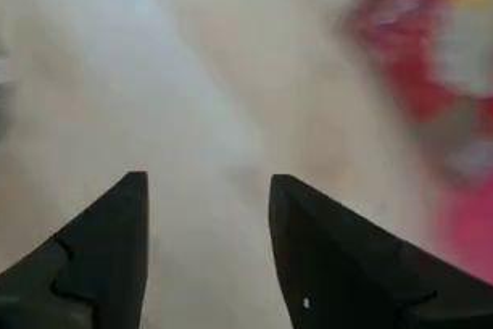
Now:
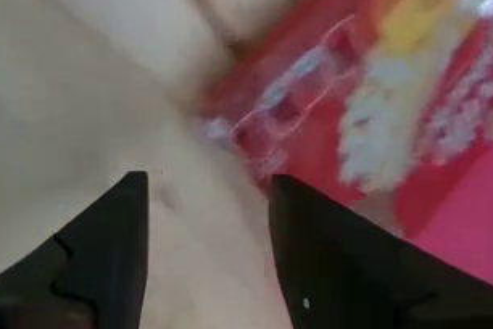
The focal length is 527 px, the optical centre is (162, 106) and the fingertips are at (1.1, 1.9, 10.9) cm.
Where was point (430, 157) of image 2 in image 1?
out of view
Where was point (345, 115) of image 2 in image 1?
[440, 38]
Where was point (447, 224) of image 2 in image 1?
out of view
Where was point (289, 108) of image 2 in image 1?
[399, 27]
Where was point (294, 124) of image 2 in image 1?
[402, 37]
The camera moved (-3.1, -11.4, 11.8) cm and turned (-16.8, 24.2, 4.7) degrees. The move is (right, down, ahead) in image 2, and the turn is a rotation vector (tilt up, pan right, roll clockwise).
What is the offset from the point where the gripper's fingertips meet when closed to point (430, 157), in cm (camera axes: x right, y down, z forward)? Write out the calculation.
Same point in image 1: out of view, so can't triangulate
Depth by eye ~ 16.5 cm
Right of the camera = (x - centre x) * depth / focal length = (430 - 162) * 16.5 / 527 = 8.4 cm
Down from the camera = (y - centre y) * depth / focal length = (157 - 106) * 16.5 / 527 = 1.6 cm
Offset = (right, down, depth) - fingertips = (8.4, 1.6, 16.5) - (1.1, 1.9, 10.9) = (7.3, -0.3, 5.6) cm
Between the fingers? no
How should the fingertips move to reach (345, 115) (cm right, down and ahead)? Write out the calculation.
Same point in image 1: (440, 38)
Lens distortion: small
Without the rotation = (440, 38) rotated by (16.8, -24.2, -4.7) degrees = (194, -127)
Parallax in y = -127 - 115 = -242 px
Pixels from centre = -127 - 106 = -233 px
Depth = (focal length * move down - pixels from centre * move ahead) / parallax = (527 * (-11.4) - (-233) * 11.8) / (-242) = (-6007.8 - (-2749.4)) / (-242) = -3258.4 / (-242) = 13.5 cm
Right of the camera = (x - centre x) * depth / focal length = (345 - 162) * 13.5 / 527 = 4.7 cm
Down from the camera = (y - centre y) * depth / focal length = (115 - 106) * 13.5 / 527 = 0.2 cm
Offset = (right, down, depth) - fingertips = (4.7, 0.2, 13.5) - (1.1, 1.9, 10.9) = (3.6, -1.7, 2.6) cm
Between the fingers? no
